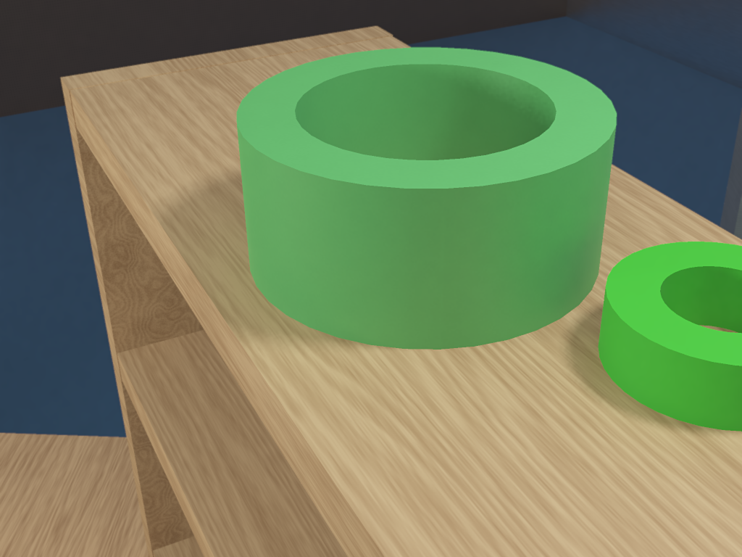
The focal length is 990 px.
> How far does the camera sit from pixel (56, 312) (centimetres)? Number only.
218.4
> Camera distance of pixel (431, 87) (centimetres)? Number only.
32.7
> Which of pixel (180, 516) or pixel (477, 333) is the shorter distance from the camera?
pixel (477, 333)
> Depth reading at pixel (125, 61) (centimetres)? Number only.
328.6
> What's the range from the camera to pixel (152, 550) (centimetres)? Number only.
59.4
> What's the distance between pixel (180, 516) and pixel (56, 312) (centimetres)? Number only.
169.6
> How far does pixel (558, 357) lie from the point of view of this shot (centimetres)? Number only.
26.4
> Estimate the true distance between pixel (125, 61) and pixel (558, 357). [centimetres] Number only.
322.8
